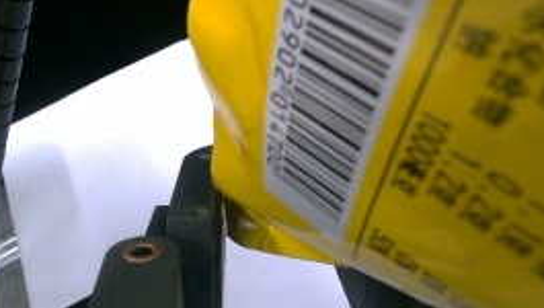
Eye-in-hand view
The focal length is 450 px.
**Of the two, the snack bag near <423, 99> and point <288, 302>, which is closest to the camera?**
snack bag near <423, 99>

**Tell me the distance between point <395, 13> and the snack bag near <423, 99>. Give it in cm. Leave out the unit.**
1.0

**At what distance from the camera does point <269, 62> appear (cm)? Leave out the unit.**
6.1

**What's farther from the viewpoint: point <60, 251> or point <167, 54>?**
point <167, 54>

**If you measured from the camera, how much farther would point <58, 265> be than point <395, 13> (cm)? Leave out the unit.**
21.3

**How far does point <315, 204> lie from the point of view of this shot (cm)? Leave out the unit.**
6.8

